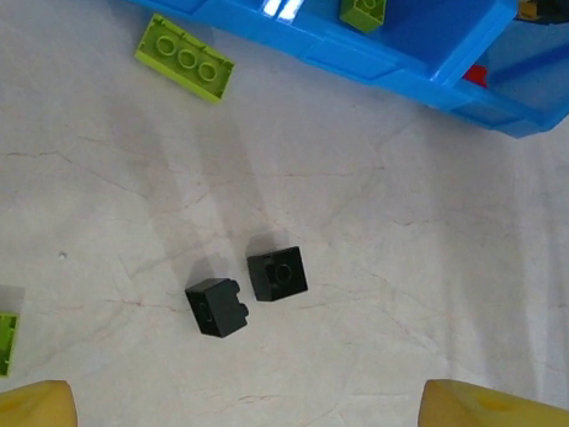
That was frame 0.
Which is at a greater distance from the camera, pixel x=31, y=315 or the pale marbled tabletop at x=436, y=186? The pale marbled tabletop at x=436, y=186
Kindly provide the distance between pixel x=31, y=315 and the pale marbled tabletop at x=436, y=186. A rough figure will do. About 35 centimeters
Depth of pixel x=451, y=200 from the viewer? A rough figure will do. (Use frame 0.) About 47 centimeters
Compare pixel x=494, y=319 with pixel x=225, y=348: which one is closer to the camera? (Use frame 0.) Pixel x=225, y=348
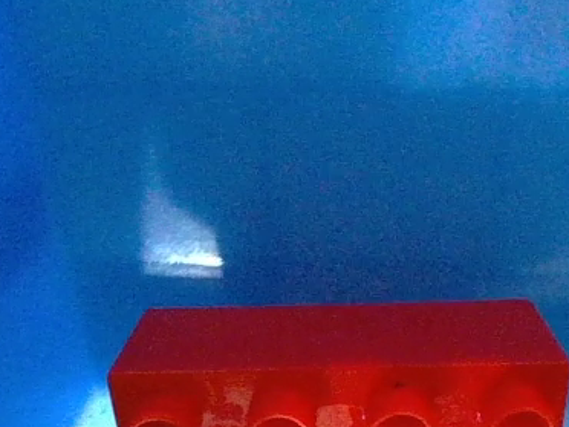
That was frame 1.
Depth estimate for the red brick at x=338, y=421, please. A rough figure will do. About 8 centimeters
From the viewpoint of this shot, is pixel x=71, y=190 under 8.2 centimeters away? No
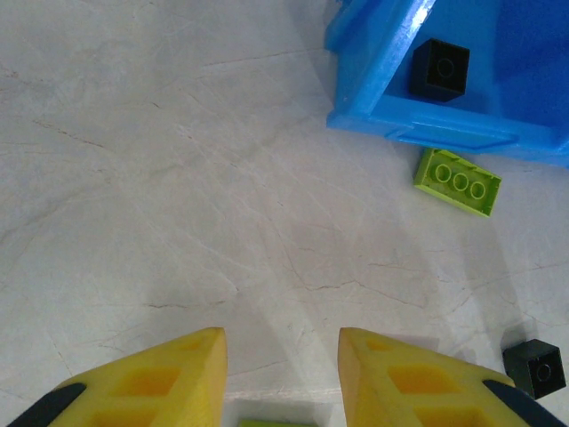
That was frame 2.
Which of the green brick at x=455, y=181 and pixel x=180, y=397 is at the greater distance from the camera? The green brick at x=455, y=181
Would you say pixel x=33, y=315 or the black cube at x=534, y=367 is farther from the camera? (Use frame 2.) The black cube at x=534, y=367
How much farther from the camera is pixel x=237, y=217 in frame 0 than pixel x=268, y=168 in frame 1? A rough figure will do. 23 centimeters
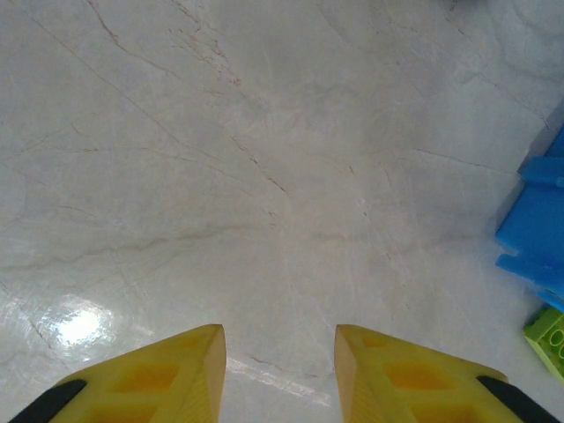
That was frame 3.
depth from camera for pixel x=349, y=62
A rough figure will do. About 18 centimeters
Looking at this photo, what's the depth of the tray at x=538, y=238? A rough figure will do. About 20 centimeters
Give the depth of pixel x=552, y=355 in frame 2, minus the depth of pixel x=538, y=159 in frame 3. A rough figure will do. 5 centimeters
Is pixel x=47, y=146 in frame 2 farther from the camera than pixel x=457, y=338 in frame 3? No
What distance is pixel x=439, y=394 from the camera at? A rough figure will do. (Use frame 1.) About 8 centimeters
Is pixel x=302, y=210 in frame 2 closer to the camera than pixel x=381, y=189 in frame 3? No
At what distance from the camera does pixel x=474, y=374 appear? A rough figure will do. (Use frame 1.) About 8 centimeters
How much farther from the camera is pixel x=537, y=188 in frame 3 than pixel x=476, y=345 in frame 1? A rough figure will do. 13 centimeters
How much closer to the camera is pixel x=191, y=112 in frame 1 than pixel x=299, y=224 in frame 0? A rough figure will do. 26 centimeters
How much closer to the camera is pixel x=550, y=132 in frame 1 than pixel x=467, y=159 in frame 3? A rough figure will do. 11 centimeters
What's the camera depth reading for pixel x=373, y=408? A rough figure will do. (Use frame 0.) About 38 centimeters
